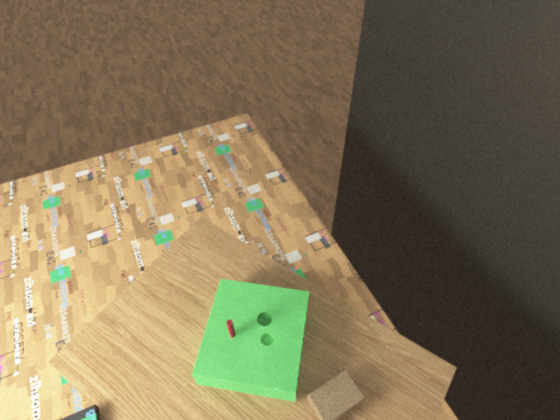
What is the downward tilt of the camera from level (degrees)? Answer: 50 degrees
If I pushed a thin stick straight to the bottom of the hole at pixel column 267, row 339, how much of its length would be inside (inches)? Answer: 0.2 inches
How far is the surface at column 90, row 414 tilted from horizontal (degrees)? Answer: 1 degree
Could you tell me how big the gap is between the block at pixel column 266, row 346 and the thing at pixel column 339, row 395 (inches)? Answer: 0.6 inches
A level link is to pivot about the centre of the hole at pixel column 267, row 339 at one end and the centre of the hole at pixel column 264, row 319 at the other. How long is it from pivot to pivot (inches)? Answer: 1.2 inches
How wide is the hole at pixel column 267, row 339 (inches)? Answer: 0.7 inches
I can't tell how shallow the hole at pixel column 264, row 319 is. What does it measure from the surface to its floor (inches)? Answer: 0.6 inches
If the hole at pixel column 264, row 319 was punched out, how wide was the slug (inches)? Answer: 0.9 inches
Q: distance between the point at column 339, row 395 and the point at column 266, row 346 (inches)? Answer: 4.6 inches
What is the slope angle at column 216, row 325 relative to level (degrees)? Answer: 0 degrees
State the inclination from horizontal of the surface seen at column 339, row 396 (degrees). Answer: 0 degrees
